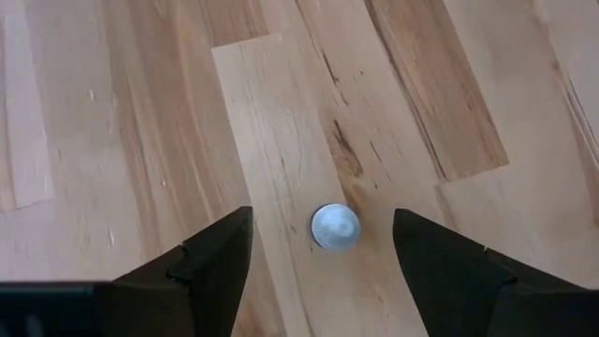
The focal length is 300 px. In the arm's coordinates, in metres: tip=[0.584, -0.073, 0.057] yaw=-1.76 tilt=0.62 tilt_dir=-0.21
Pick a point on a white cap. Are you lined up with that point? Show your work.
White cap: at (334, 226)
Going straight down, the gripper lands at: (329, 224)
Error right in the picture ≈ 0.001 m
Error up in the picture ≈ -0.001 m
Picture right, in the arm's axes = (cos(yaw), sin(yaw)) = (cos(-1.76), sin(-1.76)) = (-0.188, -0.982)
Picture up, in the arm's axes = (-sin(yaw), cos(yaw)) = (0.982, -0.188)
Move = error right × picture right + error up × picture up = 0.001 × (-0.188, -0.982) + (-0.001) × (0.982, -0.188) = (-0.001, -0.001) m
Target = tip + move = (0.584, -0.073) + (-0.001, -0.001) = (0.583, -0.074) m
Distance to move = √((-0.001)² + (-0.001)²) = 0.001 m
Lined up (within 0.02 m)? 0.001 < 0.02, so yes
